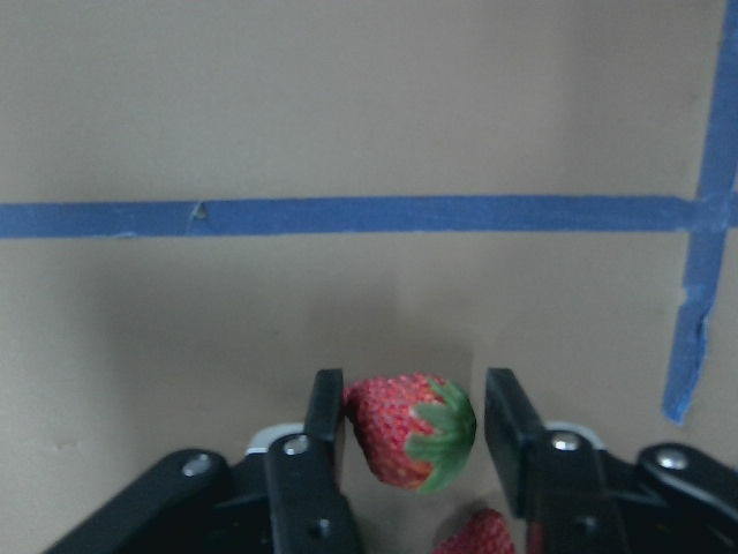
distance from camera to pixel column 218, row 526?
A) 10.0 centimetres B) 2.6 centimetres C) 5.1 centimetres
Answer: A) 10.0 centimetres
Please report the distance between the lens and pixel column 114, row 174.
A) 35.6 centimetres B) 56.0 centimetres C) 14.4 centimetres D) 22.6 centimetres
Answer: C) 14.4 centimetres
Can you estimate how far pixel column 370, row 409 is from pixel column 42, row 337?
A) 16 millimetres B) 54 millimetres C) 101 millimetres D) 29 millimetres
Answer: C) 101 millimetres
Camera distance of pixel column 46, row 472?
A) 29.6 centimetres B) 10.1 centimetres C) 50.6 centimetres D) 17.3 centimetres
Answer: D) 17.3 centimetres
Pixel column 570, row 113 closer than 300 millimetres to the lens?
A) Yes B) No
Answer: A) Yes
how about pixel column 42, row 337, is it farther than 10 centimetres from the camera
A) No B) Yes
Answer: B) Yes
